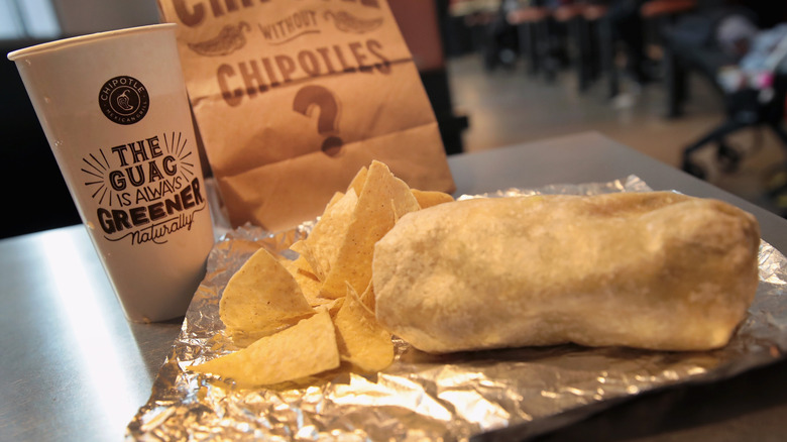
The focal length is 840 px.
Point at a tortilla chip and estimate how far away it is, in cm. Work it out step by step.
Location: (280, 354)
Opposite edges: (190, 368), (335, 340)
Size in pixels = sqrt((335 - 190)^2 + (368 - 340)^2) = 148 px
Real size ≈ 7.3 cm
Depth = focal length * real size / size in pixels = 840 * 7.3 / 148 = 41.4 cm
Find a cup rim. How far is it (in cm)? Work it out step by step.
Location: (85, 39)
Opposite edges: (6, 56), (176, 23)
Size in pixels = sqrt((176 - 6)^2 + (56 - 23)^2) = 173 px
Real size ≈ 9.0 cm
Depth = focal length * real size / size in pixels = 840 * 9.0 / 173 = 43.7 cm
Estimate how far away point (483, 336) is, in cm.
39.5
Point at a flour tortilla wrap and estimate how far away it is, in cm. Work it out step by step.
Location: (567, 273)
Opposite edges: (373, 280), (755, 267)
Size in pixels = sqrt((755 - 373)^2 + (280 - 267)^2) = 382 px
Real size ≈ 17.4 cm
Depth = focal length * real size / size in pixels = 840 * 17.4 / 382 = 38.3 cm
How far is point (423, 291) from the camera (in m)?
0.402
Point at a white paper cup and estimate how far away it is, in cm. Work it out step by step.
Location: (127, 158)
Opposite edges: (89, 35), (178, 316)
Size in pixels = sqrt((178 - 89)^2 + (316 - 35)^2) = 295 px
Real size ≈ 16.7 cm
Depth = focal length * real size / size in pixels = 840 * 16.7 / 295 = 47.6 cm
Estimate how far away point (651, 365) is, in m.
0.375
